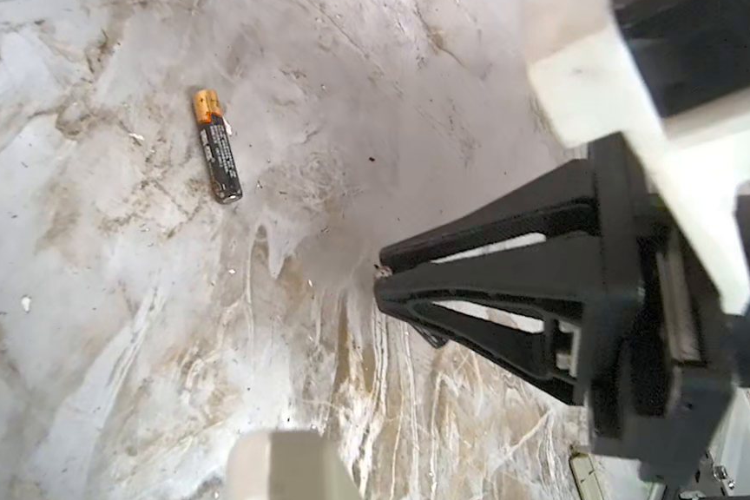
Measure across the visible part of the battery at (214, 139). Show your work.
Actual size ≈ 4.4 cm
Edges: (203, 89), (229, 201)
Size in pixels = √((229 − 203)² + (201 − 89)²) = 115 px
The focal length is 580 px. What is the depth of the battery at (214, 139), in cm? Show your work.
Depth = focal length × actual size / size in pixels = 580 × 4.4 / 115 = 22.2 cm
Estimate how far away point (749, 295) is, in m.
0.151
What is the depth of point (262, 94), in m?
0.268
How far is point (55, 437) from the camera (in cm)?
16.7
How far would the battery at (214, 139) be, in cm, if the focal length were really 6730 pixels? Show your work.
Depth = focal length × actual size / size in pixels = 6730 × 4.4 / 115 = 257.5 cm
